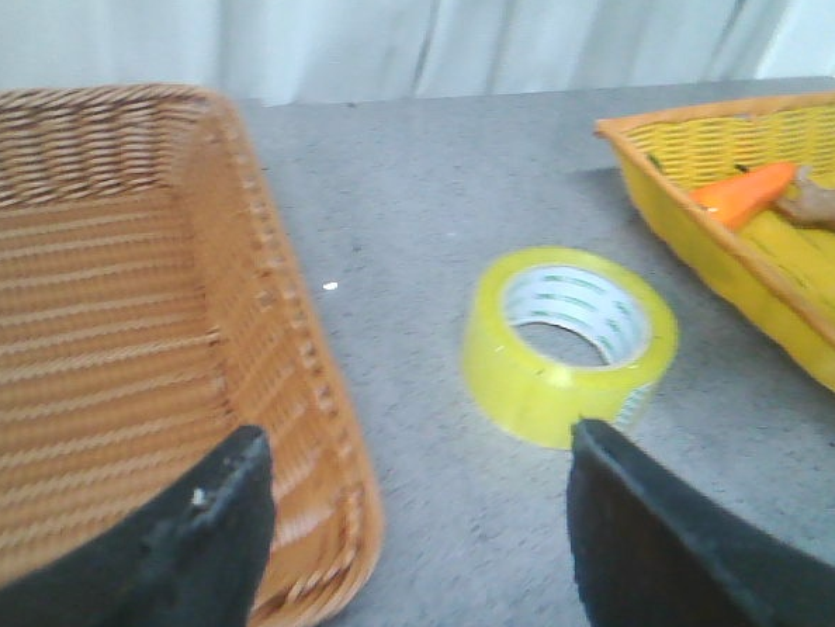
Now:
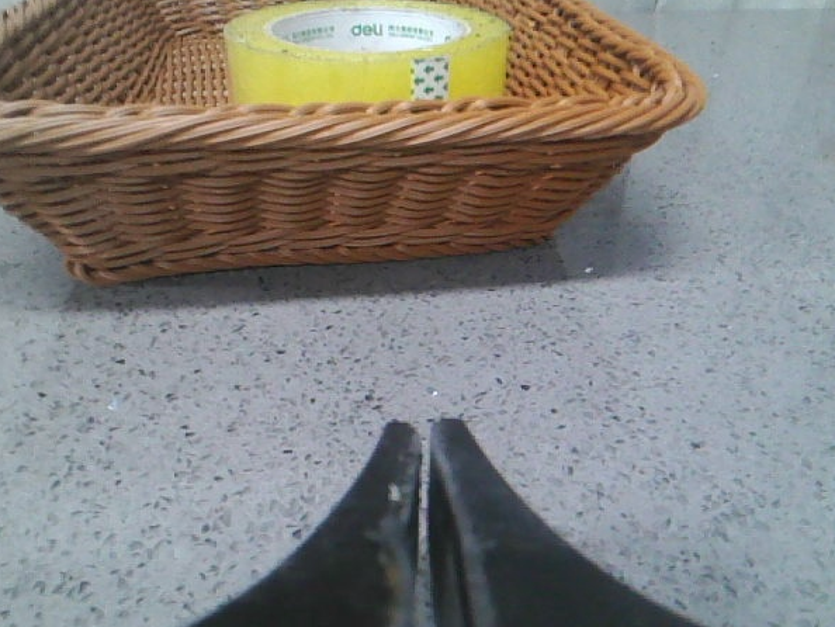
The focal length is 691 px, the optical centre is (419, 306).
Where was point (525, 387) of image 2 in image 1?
out of view
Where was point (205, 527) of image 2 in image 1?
out of view
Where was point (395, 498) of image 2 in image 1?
on the gripper
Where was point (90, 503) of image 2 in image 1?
out of view
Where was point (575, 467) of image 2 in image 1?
out of view
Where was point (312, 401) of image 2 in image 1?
out of view
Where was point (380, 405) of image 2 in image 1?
out of view
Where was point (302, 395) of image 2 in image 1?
out of view
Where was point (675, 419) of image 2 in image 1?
out of view
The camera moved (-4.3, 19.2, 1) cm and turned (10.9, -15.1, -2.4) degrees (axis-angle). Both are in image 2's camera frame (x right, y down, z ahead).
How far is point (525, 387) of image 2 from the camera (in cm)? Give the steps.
Same point in image 1: out of view, so can't triangulate
Depth by eye ≈ 19.9 cm
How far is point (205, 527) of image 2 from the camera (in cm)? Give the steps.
Same point in image 1: out of view, so can't triangulate
Depth by eye ≈ 15.7 cm
